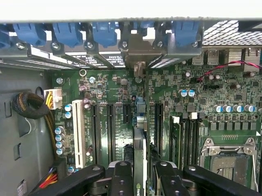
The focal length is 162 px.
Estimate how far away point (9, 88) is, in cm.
14.2
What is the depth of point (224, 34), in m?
0.126
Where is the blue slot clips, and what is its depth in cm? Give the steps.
Position in the image: (104, 32)
Endpoints: (92, 34), (116, 34)
Span in pixels = 116 - 92 = 24 px
Actual span ≈ 1.2 cm
Distance from the camera = focal length · actual span / span in pixels = 162 · 1.2 / 24 = 8.1 cm
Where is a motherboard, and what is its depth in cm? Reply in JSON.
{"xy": [197, 102], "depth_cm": 20.7}
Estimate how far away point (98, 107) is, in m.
0.205
